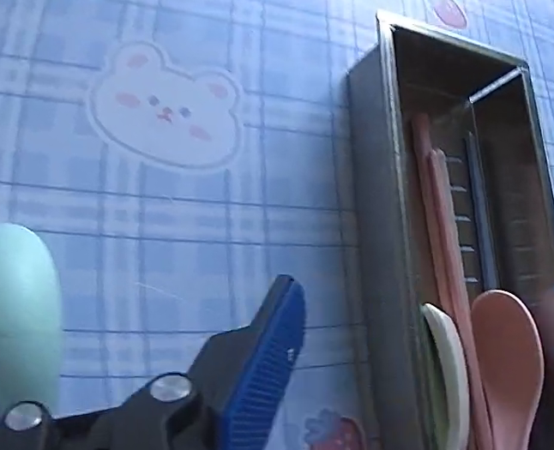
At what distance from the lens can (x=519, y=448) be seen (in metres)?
0.205

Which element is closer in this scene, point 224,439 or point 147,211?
point 224,439

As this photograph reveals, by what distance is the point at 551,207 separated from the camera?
21.9 centimetres

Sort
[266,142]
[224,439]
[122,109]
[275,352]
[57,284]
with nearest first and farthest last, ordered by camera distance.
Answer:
1. [224,439]
2. [275,352]
3. [57,284]
4. [122,109]
5. [266,142]

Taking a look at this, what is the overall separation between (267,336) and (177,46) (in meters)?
0.158

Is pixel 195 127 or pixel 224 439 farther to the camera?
pixel 195 127

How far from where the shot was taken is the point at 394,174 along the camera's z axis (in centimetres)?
20.8

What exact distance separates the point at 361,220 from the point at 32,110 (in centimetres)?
14.6

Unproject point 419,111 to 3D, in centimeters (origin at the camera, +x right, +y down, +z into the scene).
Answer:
(7.2, -5.8, 25.9)

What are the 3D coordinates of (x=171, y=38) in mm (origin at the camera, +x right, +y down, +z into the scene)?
(-49, -78, 217)

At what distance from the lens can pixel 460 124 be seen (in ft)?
0.865

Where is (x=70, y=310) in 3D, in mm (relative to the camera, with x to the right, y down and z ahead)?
(-75, 31, 179)

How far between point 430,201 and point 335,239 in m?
0.052

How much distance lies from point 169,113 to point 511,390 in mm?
187

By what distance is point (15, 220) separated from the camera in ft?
0.583

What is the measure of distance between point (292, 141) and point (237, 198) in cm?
3.8

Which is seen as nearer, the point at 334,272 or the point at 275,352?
the point at 275,352

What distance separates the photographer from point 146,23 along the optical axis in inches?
8.43

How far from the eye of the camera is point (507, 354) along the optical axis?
0.700 ft

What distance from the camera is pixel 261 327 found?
101mm

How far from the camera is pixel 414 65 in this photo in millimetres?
240

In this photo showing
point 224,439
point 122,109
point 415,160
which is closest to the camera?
point 224,439

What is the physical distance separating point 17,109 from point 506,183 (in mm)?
219
